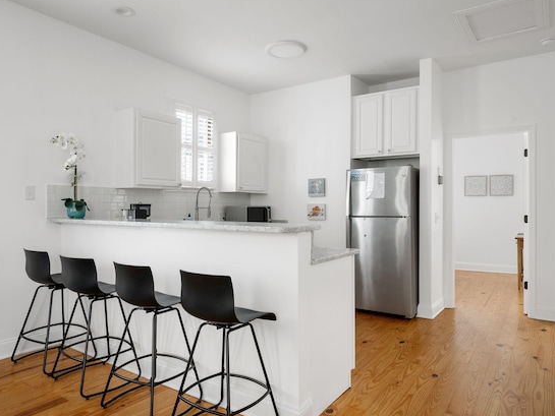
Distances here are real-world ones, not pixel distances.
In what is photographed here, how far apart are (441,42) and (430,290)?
2.62m

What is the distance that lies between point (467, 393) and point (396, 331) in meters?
1.34

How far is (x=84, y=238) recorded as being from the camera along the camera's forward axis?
333 cm

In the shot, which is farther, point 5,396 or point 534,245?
point 534,245

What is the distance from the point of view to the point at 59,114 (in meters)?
3.52

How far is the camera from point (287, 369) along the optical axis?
2.13 meters

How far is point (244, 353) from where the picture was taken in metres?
2.29

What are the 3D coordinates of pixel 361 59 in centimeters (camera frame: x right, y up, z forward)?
(94, 167, 438)

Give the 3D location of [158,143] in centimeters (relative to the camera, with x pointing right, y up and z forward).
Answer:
(-124, 66, 405)

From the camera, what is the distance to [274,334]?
7.14ft

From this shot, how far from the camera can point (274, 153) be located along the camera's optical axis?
5552 millimetres

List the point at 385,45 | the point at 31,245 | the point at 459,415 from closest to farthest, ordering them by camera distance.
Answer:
1. the point at 459,415
2. the point at 31,245
3. the point at 385,45

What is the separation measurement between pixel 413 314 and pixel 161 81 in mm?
3880

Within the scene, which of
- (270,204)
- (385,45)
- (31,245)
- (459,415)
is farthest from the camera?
(270,204)

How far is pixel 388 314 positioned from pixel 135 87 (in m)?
3.79

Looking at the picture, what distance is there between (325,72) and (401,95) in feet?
3.17

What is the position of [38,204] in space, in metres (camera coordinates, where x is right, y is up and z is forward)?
(-2.06, 0.03, 3.37)

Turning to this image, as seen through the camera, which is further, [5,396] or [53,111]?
[53,111]

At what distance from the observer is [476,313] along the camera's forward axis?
442 centimetres

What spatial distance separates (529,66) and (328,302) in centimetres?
371

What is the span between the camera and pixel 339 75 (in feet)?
16.1

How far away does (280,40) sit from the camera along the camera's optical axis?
3894mm
